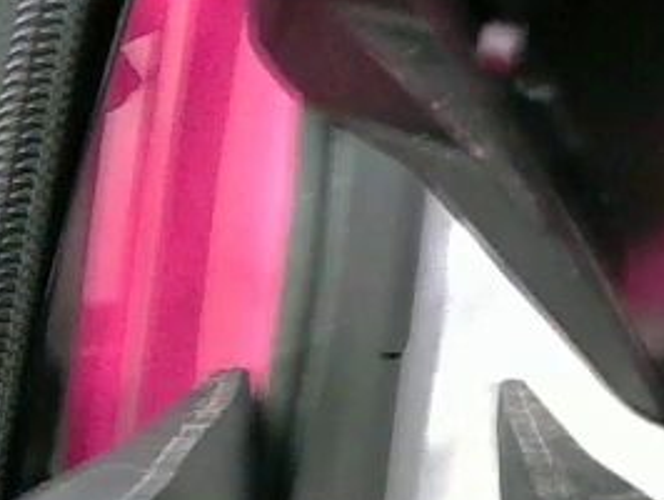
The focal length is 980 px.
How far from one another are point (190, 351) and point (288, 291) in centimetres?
1.7

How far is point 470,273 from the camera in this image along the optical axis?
19.2 cm

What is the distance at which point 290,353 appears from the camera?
149 mm

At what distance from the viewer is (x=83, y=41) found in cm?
13.7

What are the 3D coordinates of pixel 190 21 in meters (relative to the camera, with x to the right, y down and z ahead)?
(-0.021, -0.034, 0.147)

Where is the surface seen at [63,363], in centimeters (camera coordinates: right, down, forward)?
(-3.8, 1.6, 14.4)

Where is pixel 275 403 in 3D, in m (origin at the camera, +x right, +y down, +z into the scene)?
(-0.008, 0.023, 0.149)

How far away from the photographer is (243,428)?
14.2cm

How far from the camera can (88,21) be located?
0.137 m

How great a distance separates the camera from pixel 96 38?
0.140 m

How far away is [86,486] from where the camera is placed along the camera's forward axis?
0.316 ft

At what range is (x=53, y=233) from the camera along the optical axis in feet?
0.455

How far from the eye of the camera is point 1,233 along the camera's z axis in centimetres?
13.4
